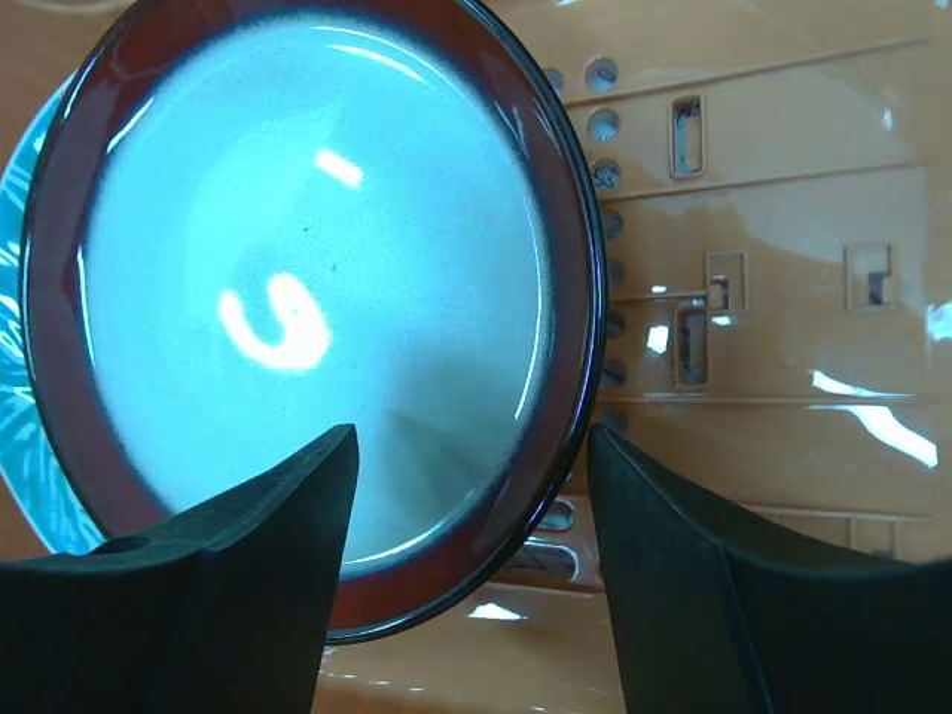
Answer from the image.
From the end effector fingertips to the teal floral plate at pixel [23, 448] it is seven inches.
